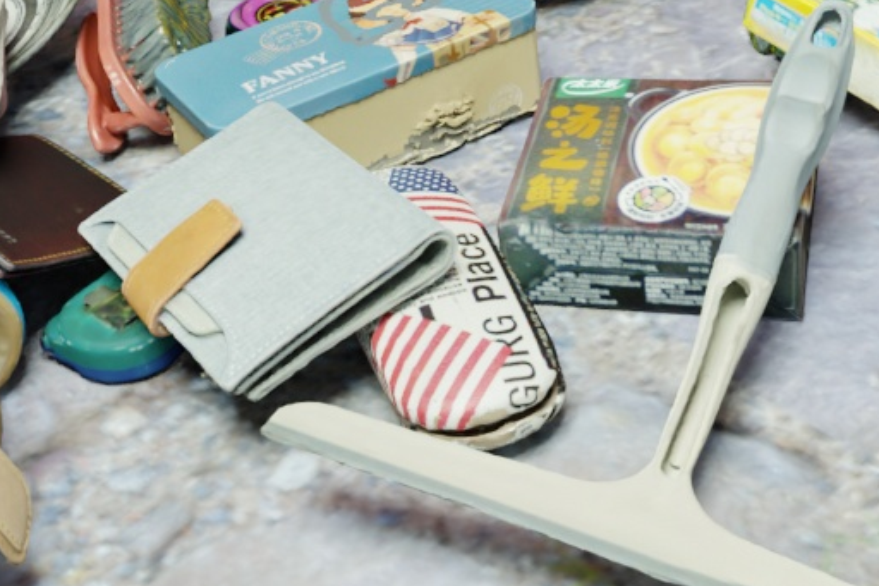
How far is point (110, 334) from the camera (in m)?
0.629
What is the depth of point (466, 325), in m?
0.578
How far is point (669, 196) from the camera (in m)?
0.614
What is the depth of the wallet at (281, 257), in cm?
60.3
